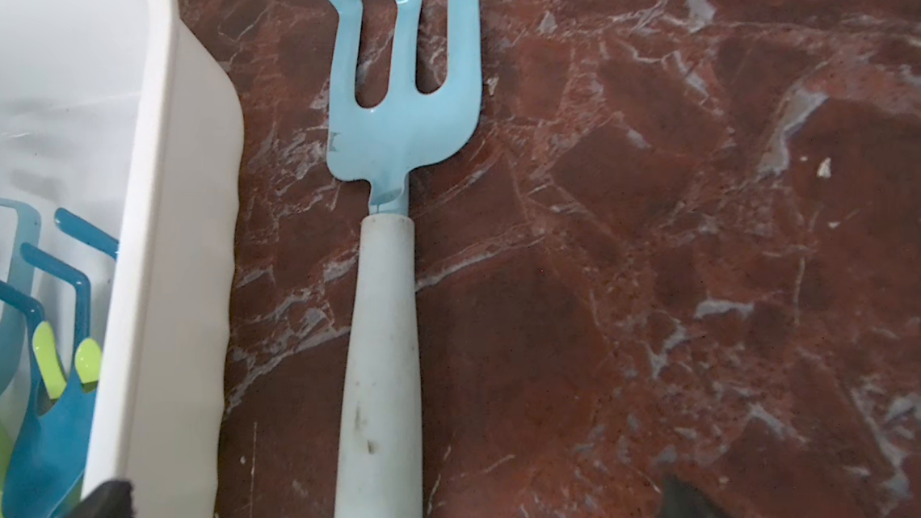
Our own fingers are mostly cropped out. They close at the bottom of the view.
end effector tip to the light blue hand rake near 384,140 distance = 125 millimetres
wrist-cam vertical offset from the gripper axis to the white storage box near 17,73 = 25 millimetres up
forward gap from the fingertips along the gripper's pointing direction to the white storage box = 172 millimetres
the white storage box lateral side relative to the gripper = left
